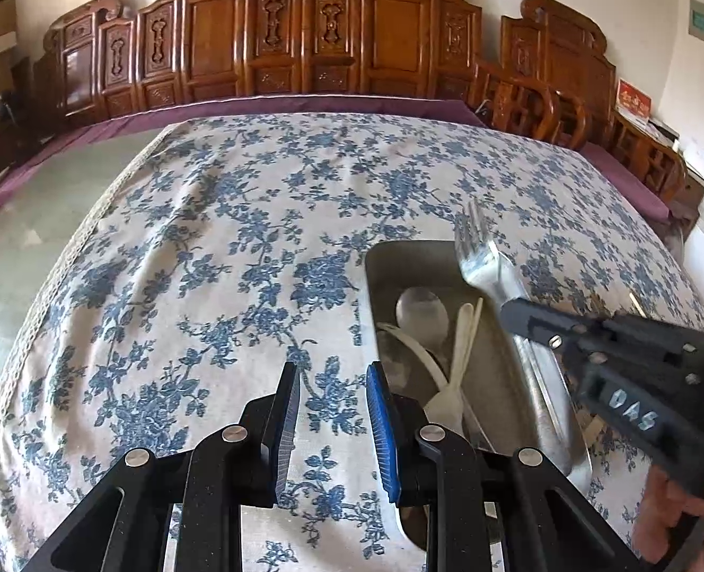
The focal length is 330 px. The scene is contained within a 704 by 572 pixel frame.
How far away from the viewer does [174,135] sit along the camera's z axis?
0.50 meters

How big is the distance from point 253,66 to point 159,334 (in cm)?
119.2

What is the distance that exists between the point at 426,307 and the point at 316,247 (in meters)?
0.12

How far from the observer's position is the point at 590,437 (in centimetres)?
19.3

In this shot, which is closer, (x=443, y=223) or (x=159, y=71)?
(x=443, y=223)

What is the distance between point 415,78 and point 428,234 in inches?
41.83

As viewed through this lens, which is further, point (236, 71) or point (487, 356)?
point (236, 71)

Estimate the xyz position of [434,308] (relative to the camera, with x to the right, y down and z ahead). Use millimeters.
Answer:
(65, 18, 249)

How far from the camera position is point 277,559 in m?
0.14

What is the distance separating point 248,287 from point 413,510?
218 mm

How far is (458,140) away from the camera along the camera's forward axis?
548 millimetres

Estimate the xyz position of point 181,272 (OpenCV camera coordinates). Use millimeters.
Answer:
(-162, -13, 281)

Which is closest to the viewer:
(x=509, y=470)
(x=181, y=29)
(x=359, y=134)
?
(x=509, y=470)

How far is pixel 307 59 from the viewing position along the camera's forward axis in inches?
39.70

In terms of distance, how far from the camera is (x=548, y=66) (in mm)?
999

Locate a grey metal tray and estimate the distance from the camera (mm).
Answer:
[554,436], 171 mm

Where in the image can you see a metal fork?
[485,261]

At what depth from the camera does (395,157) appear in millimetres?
465

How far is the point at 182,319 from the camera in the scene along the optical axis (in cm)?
24.5
